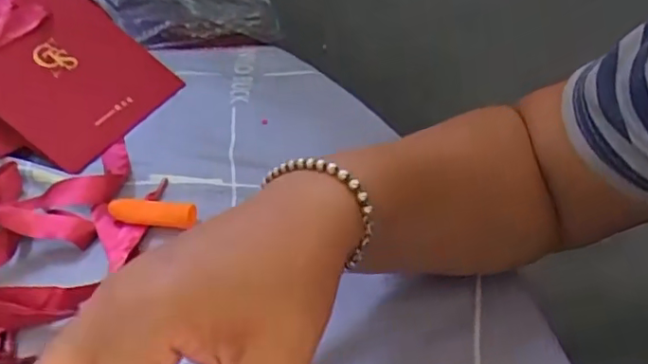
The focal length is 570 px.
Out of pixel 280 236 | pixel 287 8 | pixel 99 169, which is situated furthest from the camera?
pixel 287 8

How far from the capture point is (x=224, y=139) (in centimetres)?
46.2

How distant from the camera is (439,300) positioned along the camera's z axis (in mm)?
329

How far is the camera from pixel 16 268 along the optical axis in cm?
38.2

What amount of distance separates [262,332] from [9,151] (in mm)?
352

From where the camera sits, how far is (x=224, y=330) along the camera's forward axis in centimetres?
18.6

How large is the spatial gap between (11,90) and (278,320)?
0.409 meters

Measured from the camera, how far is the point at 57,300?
13.51 inches

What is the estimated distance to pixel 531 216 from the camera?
0.328 metres

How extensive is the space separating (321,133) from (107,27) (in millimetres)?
225

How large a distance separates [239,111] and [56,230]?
0.590 feet

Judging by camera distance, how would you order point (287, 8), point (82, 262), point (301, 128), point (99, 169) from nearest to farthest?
point (82, 262)
point (99, 169)
point (301, 128)
point (287, 8)

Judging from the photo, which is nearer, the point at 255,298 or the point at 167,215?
the point at 255,298

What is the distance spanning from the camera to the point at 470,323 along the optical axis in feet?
1.061

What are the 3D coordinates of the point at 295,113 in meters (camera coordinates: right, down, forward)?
(-0.026, -0.061, 0.507)

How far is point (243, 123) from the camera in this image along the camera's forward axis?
1.576 ft

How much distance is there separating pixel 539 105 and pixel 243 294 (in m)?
0.237

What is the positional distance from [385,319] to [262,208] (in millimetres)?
142

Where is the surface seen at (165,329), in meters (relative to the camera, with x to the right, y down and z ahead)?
(-0.049, 0.045, 0.176)

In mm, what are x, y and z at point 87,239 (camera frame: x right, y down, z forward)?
(-163, 40, 394)

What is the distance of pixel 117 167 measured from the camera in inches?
17.89
